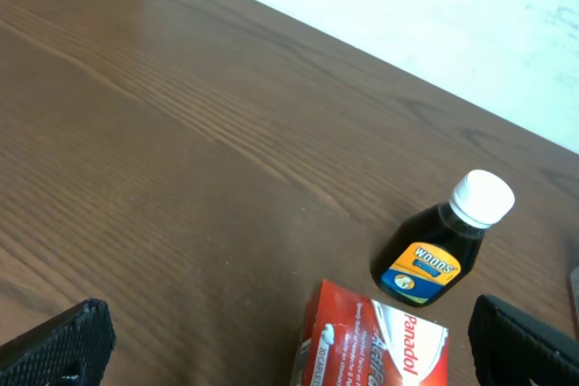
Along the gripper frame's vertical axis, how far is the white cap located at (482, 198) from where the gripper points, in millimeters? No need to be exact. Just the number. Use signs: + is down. 29
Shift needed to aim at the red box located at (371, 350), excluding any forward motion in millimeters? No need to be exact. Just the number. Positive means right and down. 50, 106
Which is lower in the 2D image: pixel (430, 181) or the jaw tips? the jaw tips
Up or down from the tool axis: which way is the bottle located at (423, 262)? down
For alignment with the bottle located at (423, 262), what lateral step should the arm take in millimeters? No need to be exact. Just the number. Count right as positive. 93
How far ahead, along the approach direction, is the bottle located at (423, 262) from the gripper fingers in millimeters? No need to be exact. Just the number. 131
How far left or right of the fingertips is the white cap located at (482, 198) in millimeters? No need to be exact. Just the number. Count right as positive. 114
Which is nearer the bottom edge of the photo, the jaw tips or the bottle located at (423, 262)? the jaw tips
